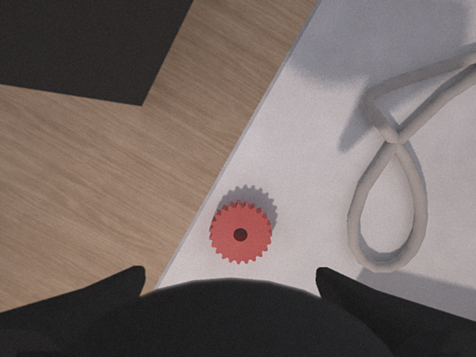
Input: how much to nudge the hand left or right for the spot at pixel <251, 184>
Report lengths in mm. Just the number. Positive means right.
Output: 11
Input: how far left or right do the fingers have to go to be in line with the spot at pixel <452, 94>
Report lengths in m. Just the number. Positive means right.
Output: 0.111
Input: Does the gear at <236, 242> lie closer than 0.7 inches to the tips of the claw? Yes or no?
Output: No
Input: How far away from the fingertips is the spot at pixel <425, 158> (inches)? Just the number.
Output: 4.9
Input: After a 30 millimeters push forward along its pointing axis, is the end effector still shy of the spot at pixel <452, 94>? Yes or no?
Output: Yes
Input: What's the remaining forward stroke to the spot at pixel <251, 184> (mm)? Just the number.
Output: 52
